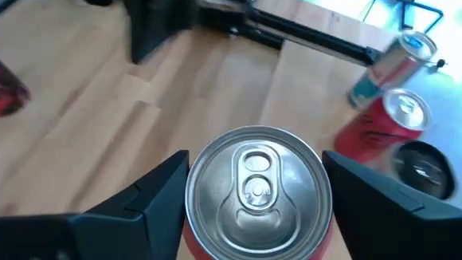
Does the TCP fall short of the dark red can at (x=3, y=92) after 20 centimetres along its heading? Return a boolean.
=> true
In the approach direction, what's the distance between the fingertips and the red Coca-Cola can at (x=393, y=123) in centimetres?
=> 16.9 centimetres
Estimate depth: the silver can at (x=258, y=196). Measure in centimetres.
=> 9.1 centimetres
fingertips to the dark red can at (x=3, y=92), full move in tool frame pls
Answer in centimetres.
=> left: 33.7 centimetres, then down: 3.7 centimetres, then forward: 24.8 centimetres
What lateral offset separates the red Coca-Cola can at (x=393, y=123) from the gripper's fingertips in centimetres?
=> right: 16.2 centimetres
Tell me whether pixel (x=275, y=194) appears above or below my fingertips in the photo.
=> below
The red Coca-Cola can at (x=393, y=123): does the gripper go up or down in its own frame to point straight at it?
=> down
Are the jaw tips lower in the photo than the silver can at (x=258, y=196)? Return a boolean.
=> false
